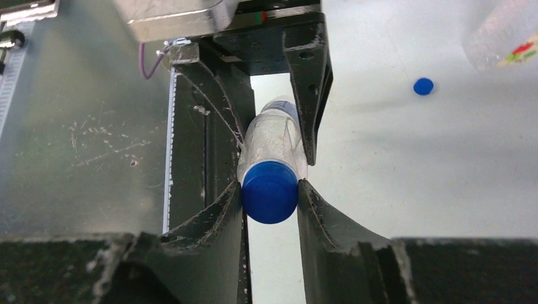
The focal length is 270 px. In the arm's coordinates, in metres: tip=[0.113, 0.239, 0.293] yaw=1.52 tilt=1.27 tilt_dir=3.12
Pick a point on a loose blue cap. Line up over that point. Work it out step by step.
Loose blue cap: at (423, 86)
Going straight down, the gripper lands at: (269, 185)
Error right in the picture ≈ 0.241 m
Error up in the picture ≈ 0.248 m
Picture right, in the arm's axes = (cos(yaw), sin(yaw)) = (cos(1.52), sin(1.52)) = (0.051, 0.999)
Picture up, in the arm's axes = (-sin(yaw), cos(yaw)) = (-0.999, 0.051)
Move = error right × picture right + error up × picture up = 0.241 × (0.051, 0.999) + 0.248 × (-0.999, 0.051) = (-0.235, 0.253) m
Goal = tip + move = (0.113, 0.239) + (-0.235, 0.253) = (-0.122, 0.492) m
Distance to move = √((-0.235)² + 0.253²) = 0.345 m
Lined up before moving (within 0.02 m)? 0.345 ≥ 0.02, so no
